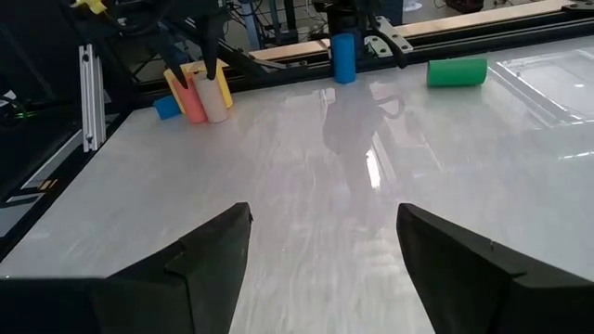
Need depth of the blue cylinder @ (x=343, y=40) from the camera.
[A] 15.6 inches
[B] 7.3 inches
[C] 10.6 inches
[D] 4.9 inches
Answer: [A]
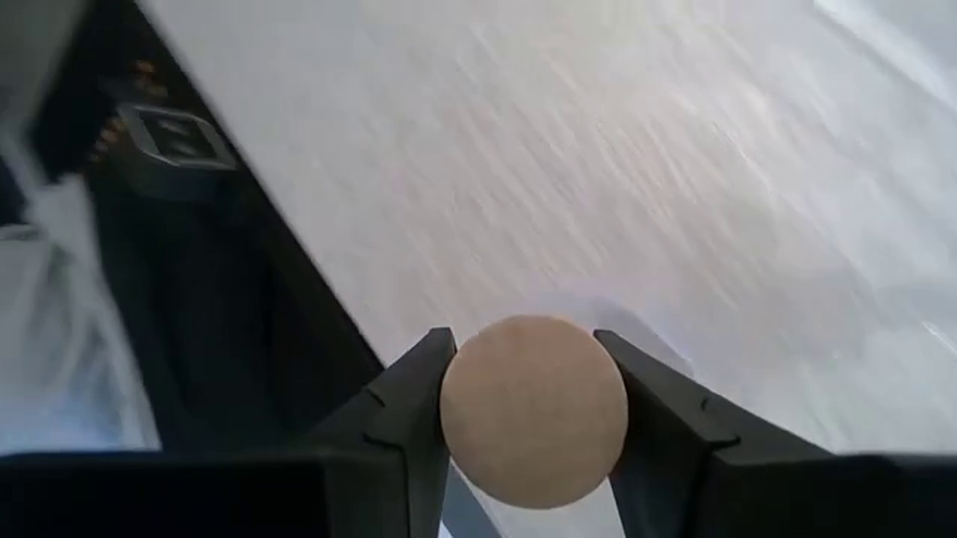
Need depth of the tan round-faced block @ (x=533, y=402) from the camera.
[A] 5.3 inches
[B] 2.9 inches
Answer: [B]
